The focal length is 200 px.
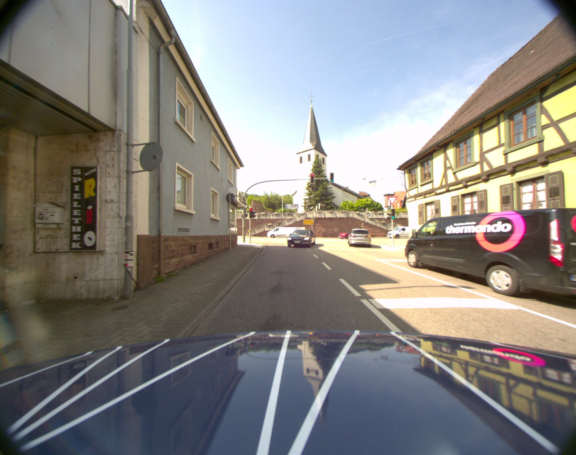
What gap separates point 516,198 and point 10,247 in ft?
47.2

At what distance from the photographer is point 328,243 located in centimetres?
2198

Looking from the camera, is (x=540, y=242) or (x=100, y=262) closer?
(x=100, y=262)

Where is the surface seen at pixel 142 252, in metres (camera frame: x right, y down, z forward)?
(-3.36, 0.52, 4.64)

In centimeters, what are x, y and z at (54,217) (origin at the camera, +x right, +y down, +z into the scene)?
(-366, -19, 315)

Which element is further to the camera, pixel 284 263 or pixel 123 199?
pixel 284 263

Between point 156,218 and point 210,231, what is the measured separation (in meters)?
4.12

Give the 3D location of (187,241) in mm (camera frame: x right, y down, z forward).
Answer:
(-3521, 411, 7013)

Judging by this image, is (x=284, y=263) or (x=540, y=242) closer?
(x=540, y=242)

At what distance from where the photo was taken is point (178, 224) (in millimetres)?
6267

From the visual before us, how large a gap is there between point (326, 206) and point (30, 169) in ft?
147

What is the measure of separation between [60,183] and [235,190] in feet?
31.9

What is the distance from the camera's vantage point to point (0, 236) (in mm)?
3118

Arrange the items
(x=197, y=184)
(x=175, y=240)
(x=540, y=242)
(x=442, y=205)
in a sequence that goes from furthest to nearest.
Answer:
1. (x=442, y=205)
2. (x=197, y=184)
3. (x=175, y=240)
4. (x=540, y=242)

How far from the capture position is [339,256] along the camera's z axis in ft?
38.8

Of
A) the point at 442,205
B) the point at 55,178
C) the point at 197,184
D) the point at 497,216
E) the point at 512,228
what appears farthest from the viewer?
the point at 442,205

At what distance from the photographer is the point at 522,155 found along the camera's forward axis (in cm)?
762

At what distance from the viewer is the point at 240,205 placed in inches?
552

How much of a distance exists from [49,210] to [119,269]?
142 centimetres

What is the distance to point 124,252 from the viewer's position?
4.14m

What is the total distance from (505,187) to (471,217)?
2276 millimetres

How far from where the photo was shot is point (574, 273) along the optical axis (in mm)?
3374

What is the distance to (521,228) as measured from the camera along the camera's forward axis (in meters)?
4.37
